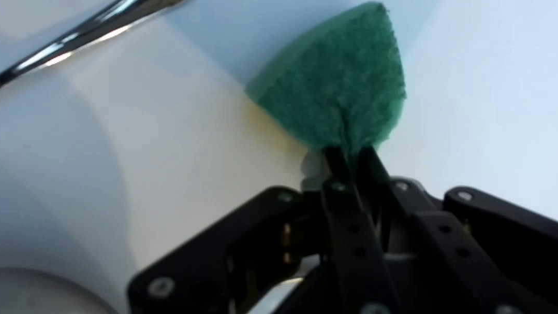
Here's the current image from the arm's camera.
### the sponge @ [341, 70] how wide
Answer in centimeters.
6.4 centimeters

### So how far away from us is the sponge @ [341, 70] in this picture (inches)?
6.6 inches

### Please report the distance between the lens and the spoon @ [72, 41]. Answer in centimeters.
16.3 centimeters

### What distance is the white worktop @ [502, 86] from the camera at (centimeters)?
19.1 centimeters

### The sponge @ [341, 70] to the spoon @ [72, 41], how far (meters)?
0.117 meters

